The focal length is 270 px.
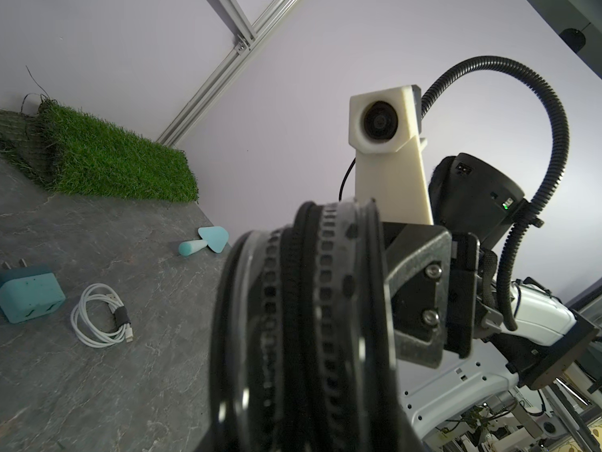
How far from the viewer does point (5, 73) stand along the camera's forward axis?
0.411 metres

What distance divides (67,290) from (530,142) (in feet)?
3.103

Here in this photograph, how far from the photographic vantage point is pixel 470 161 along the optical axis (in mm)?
181

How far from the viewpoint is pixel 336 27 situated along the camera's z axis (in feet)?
2.314

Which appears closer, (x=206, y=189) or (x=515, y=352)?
(x=515, y=352)

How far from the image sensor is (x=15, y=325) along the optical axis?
0.880ft

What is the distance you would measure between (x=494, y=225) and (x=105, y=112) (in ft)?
2.400

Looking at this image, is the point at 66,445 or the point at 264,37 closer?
the point at 66,445

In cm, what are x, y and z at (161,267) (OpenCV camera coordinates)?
(-24.5, 6.7, 47.7)

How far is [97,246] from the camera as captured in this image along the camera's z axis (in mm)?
399

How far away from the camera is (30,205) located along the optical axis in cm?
36.0

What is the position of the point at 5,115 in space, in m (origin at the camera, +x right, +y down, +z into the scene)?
(-0.445, -0.156, 0.403)

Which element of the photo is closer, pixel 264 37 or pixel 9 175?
pixel 9 175

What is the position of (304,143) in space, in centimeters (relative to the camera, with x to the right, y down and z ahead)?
(1.1, -21.4, 74.0)

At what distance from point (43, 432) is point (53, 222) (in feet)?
0.805

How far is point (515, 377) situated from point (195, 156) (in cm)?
83.3

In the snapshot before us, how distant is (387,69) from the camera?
0.692 metres

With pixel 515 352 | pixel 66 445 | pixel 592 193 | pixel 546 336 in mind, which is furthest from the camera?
pixel 592 193

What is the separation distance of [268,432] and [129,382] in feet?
1.122

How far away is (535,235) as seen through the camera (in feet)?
2.197

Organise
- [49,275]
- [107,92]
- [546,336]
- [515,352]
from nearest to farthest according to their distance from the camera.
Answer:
[49,275] < [546,336] < [515,352] < [107,92]

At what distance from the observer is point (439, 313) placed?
0.349 ft

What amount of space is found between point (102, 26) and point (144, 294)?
0.436m
